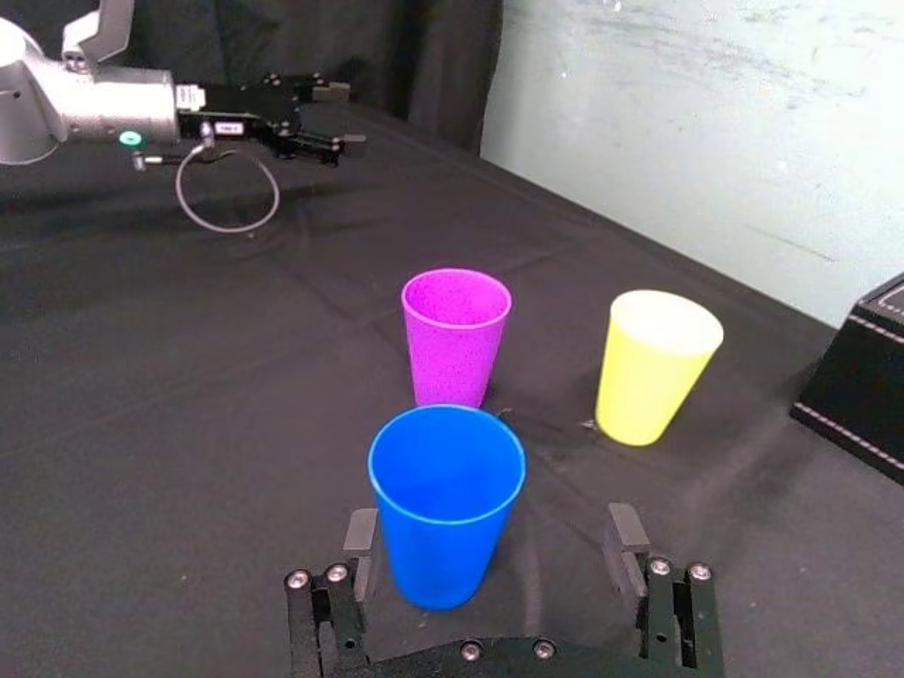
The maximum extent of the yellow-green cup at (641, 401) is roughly 3.8 inches.
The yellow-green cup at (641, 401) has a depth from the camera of 12.7 inches.
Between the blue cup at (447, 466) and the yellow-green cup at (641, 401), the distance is 5.0 inches.
